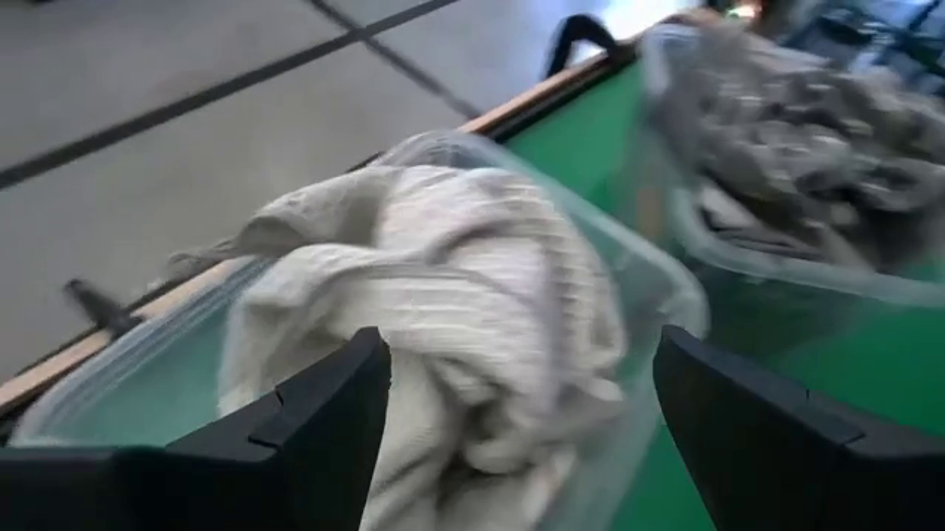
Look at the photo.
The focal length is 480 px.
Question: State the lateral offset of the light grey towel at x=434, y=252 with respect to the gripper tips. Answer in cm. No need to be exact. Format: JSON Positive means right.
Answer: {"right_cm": -3}

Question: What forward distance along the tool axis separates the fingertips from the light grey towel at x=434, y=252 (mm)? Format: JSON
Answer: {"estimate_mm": 107}

